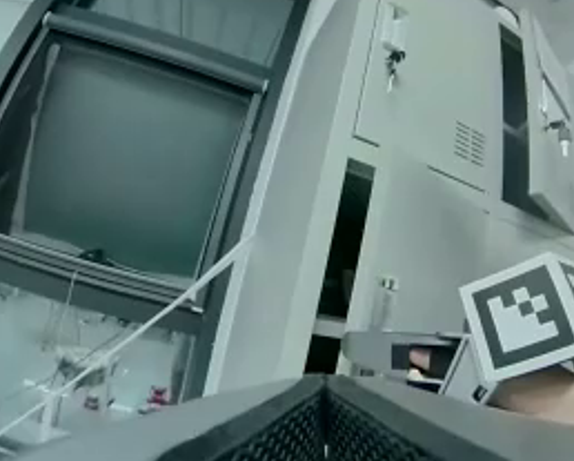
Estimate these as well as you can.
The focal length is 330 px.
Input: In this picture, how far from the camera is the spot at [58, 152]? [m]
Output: The camera is separated from the spot at [58, 152] by 1.086 m.
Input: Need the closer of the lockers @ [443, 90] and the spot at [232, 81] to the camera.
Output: When the lockers @ [443, 90] and the spot at [232, 81] are compared by distance to the camera, the closer is the lockers @ [443, 90].
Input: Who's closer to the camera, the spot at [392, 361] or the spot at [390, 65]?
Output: Of the spot at [390, 65] and the spot at [392, 361], the one nearer the lens is the spot at [392, 361].
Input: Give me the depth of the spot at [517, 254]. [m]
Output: The camera sees the spot at [517, 254] at a depth of 0.489 m.
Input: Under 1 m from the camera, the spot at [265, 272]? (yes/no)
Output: yes
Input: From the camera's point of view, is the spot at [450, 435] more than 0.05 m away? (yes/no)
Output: yes
